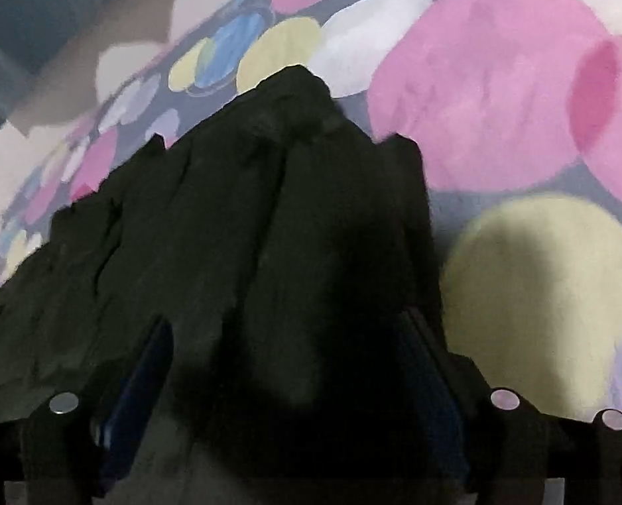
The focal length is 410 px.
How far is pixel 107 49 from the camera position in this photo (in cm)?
65.1

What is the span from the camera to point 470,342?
6.08 inches

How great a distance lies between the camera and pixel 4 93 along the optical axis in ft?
1.926

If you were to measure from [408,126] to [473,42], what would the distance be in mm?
75

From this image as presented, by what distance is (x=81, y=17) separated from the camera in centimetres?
50.4

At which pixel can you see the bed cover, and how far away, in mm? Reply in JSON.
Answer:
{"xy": [611, 105], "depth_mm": 148}

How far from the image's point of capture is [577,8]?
0.176 metres

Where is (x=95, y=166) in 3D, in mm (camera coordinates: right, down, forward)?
(-297, -116, 500)

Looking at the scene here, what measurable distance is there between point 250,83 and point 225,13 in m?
0.193

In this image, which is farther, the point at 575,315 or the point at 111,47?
the point at 111,47

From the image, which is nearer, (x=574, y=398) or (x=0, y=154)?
(x=574, y=398)

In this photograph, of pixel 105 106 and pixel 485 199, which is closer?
pixel 485 199

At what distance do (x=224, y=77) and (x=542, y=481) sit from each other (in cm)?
42.3

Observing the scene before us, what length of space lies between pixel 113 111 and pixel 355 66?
17.94 inches

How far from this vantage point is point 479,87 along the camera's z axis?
0.205 metres

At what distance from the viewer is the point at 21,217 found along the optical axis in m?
0.662

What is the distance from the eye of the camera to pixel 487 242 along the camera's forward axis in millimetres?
170

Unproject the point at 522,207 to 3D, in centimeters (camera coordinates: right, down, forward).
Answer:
(9.5, -1.9, 16.5)
